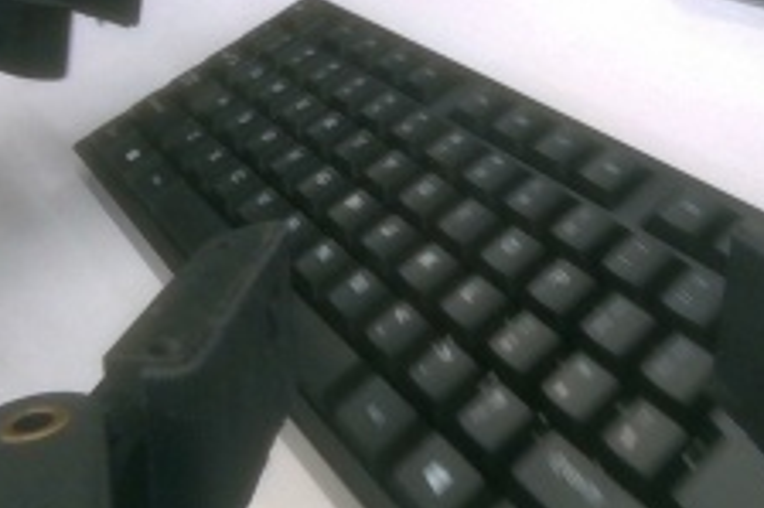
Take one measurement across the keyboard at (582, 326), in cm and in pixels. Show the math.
Physical size ≈ 12.7 cm
Endpoints: (366, 503), (738, 199)
Size in pixels = √((738 - 366)² + (503 - 199)²) = 480 px
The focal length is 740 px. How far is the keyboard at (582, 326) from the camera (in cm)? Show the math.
Distance from the camera = focal length × physical size / size in pixels = 740 × 12.7 / 480 = 19.6 cm
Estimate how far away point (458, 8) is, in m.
0.351
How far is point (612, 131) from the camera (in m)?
0.268
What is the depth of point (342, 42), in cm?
30.7
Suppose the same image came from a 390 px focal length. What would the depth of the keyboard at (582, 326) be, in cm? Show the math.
Distance from the camera = focal length × physical size / size in pixels = 390 × 12.7 / 480 = 10.3 cm
